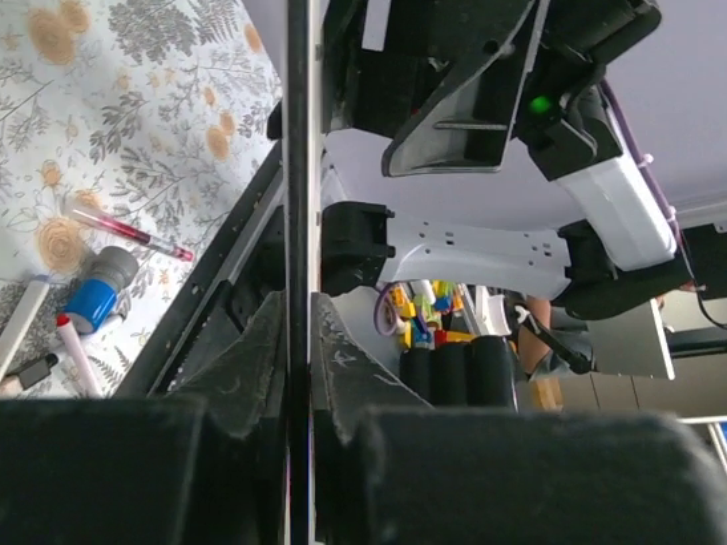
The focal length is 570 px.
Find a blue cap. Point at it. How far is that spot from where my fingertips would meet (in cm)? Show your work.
Where the fingertips would meet: at (298, 304), depth ≈ 14.9 cm
Blue cap: at (91, 305), depth ≈ 39.8 cm
Ahead = object depth - fingertip depth = 39.8 - 14.9 = 24.9 cm
Right of the fingertips ≈ -14.9 cm
Down from the fingertips ≈ 3.2 cm
Total distance = √(ahead² + right² + down²) = √(24.9² + (-14.9)² + 3.2²) = 29.2 cm
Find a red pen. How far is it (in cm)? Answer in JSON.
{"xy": [95, 218], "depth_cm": 44.5}
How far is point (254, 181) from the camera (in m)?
0.70
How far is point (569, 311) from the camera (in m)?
0.60
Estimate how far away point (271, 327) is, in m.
0.11
